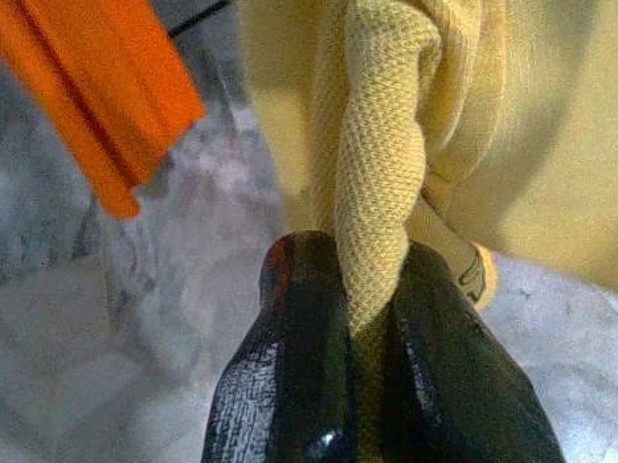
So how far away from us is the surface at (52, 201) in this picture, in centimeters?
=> 101.0 cm.
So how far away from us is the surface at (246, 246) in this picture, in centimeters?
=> 87.7 cm.
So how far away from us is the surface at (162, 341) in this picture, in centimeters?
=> 81.9 cm.
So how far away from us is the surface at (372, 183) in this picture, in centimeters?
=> 6.9 cm.
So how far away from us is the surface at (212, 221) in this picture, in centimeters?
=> 91.7 cm.
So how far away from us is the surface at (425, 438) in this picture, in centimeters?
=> 5.9 cm.
